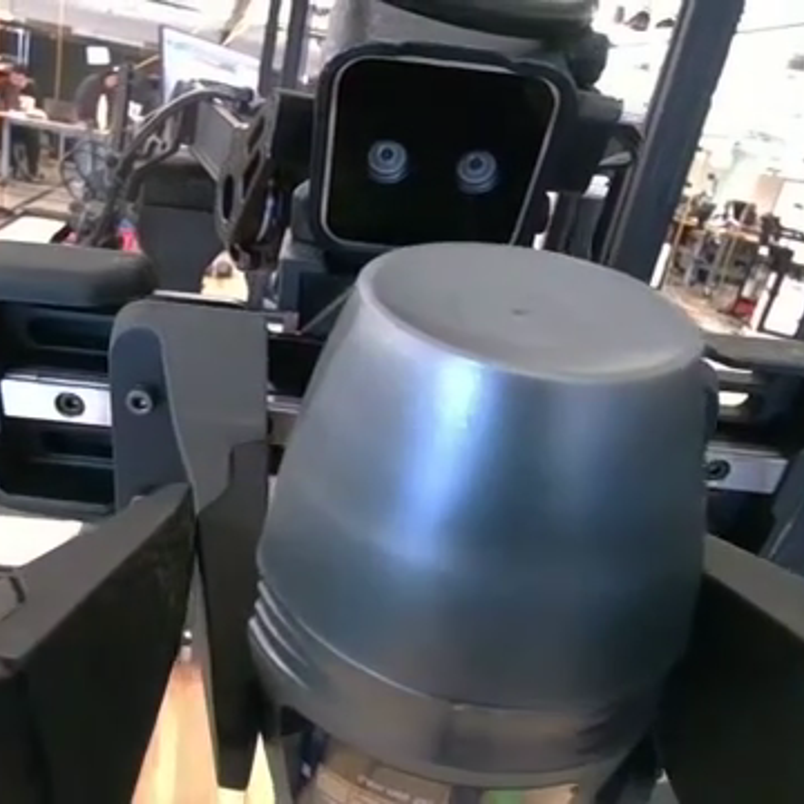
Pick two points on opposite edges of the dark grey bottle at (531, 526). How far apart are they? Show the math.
True size ≈ 4.3 cm
Edges: (279, 471), (700, 564)
Size in pixels = √((700 − 279)² + (564 − 471)²) = 431 px
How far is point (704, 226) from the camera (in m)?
4.814
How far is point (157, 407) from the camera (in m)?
0.139
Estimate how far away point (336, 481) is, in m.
0.068
